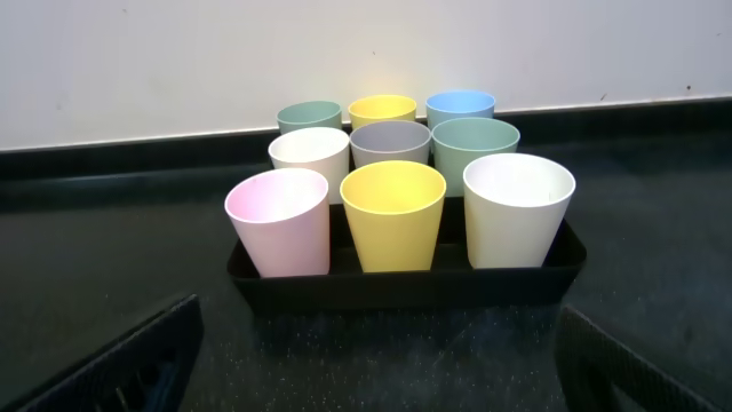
Question: Would pushing the pink cup at <276, 205> to the left, as seen from the camera, move it toward the green cup at <469, 137>?
Answer: no

Question: Starting at the green cup at <469, 137> in the picture, which direction, left or right, leads horizontally to the pink cup at <276, 205>?
Answer: left

